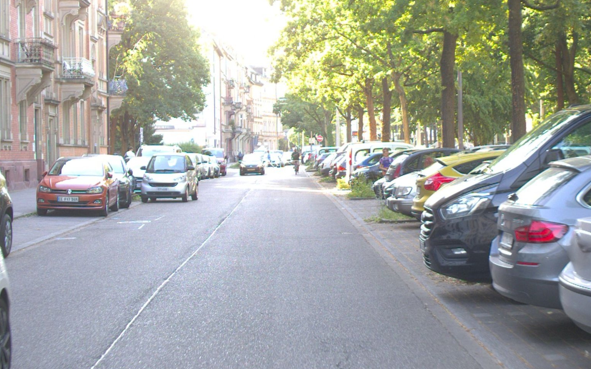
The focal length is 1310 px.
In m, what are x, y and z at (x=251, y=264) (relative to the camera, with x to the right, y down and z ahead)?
(-0.61, 1.09, 18.16)

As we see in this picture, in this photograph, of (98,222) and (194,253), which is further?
(98,222)

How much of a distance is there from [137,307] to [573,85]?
1613 inches

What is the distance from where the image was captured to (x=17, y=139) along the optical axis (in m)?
46.9

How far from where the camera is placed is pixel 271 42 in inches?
2998

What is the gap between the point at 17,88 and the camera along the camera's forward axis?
47.9 meters

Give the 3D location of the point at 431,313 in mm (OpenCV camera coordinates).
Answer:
(1317, 1250, 12744)

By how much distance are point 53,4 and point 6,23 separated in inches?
346

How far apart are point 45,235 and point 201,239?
11.9 feet

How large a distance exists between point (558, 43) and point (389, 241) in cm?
3070

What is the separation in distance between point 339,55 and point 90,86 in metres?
14.4

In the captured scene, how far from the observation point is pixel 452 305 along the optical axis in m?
13.3

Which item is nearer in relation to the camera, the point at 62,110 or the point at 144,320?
the point at 144,320

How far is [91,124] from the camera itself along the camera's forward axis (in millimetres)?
64301

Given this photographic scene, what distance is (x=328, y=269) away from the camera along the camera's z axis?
57.2ft

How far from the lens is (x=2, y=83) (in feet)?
148

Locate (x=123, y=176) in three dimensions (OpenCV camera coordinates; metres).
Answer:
(-4.41, -0.21, 33.75)

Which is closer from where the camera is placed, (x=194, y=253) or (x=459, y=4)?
(x=194, y=253)

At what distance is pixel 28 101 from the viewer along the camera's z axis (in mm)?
49454

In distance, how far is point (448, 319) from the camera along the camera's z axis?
12354 millimetres

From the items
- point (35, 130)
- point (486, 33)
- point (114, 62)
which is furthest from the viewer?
point (114, 62)

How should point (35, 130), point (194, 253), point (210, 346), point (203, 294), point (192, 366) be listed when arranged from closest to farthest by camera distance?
point (192, 366), point (210, 346), point (203, 294), point (194, 253), point (35, 130)

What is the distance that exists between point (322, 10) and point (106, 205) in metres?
22.5
